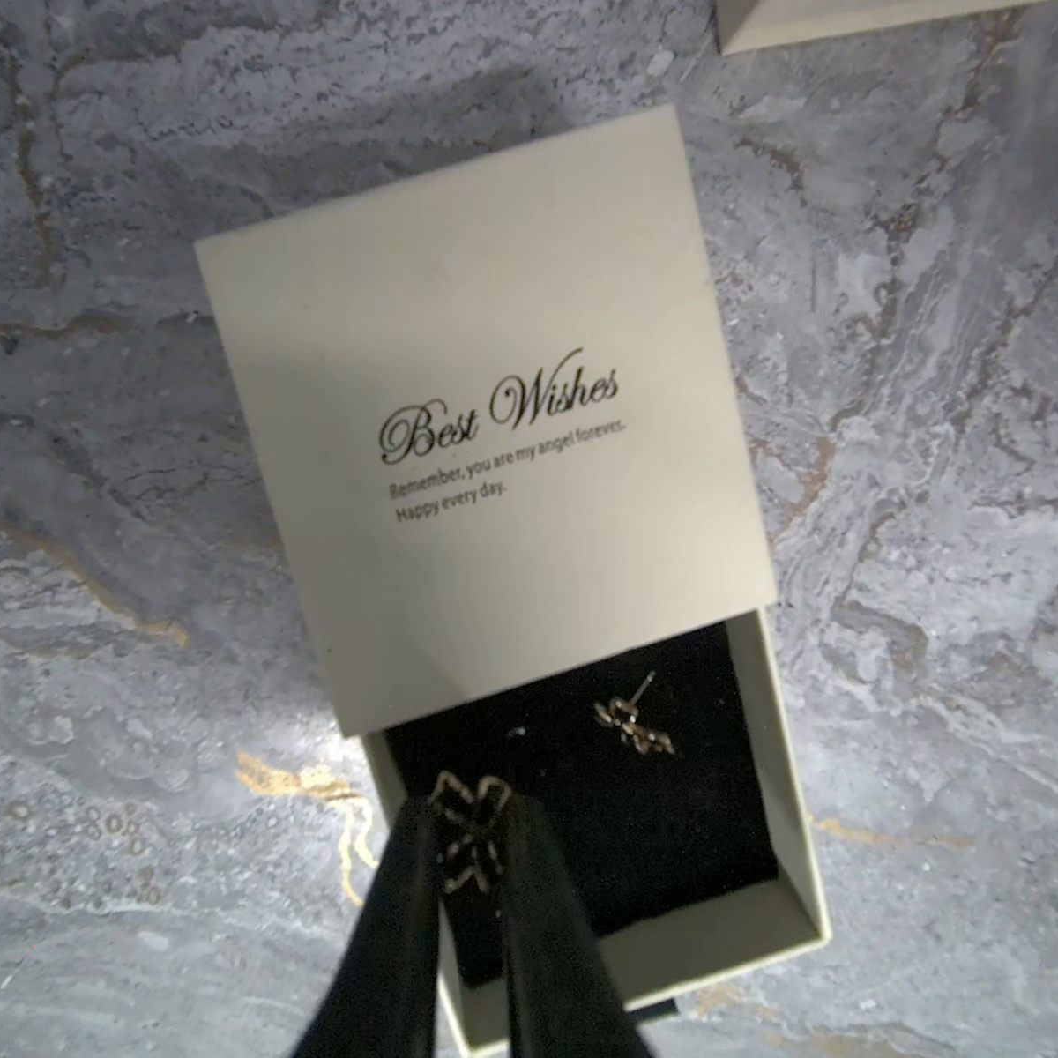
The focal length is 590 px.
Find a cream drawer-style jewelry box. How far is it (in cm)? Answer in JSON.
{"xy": [473, 328], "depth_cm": 9.5}
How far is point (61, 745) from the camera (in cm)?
13.5
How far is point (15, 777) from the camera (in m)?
0.135
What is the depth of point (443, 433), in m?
0.096
